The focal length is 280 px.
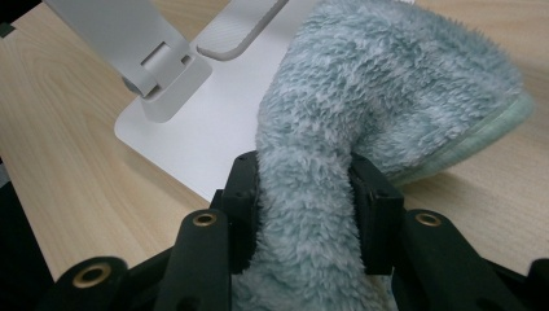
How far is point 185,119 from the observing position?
0.17m

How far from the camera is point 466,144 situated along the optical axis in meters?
0.09

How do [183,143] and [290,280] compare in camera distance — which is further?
[183,143]

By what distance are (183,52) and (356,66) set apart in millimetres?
112

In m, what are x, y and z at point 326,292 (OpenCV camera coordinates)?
(0.012, 0.032, 0.065)

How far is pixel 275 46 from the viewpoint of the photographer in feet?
0.57

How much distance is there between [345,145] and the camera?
0.09 metres

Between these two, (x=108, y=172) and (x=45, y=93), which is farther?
(x=45, y=93)

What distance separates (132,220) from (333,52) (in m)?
0.13

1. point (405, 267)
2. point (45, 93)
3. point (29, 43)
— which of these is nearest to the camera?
point (405, 267)

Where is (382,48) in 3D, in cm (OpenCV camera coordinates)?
(3.3, -3.2, 8.5)

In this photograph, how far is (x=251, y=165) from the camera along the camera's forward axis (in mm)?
85

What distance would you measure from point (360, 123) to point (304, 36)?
1.33 inches

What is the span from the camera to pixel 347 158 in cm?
8.5

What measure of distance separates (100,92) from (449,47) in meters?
0.24

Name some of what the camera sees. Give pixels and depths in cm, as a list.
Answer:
- fluffy pale blue-green cloth (361, 97): 8.6 cm

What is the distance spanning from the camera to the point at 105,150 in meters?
0.19

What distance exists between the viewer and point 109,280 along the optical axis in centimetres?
5.3
